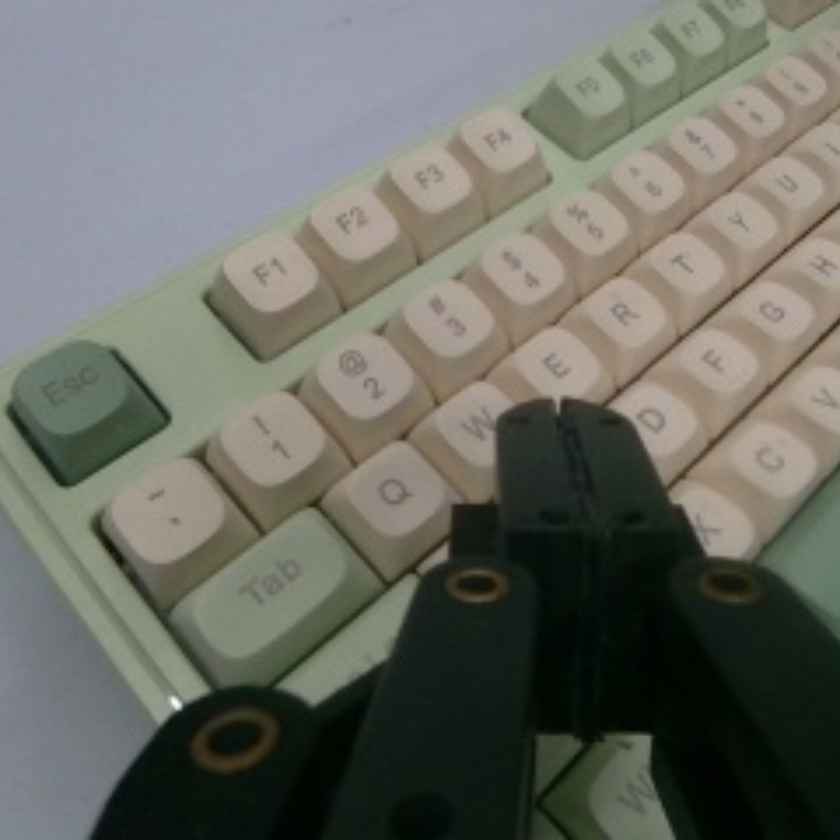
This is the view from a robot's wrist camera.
Could a parallel gripper set to 0.008 metres close around the green Esc key? Answer yes or no.
No
Find the depth of the green Esc key.
Close to 0.12 metres.
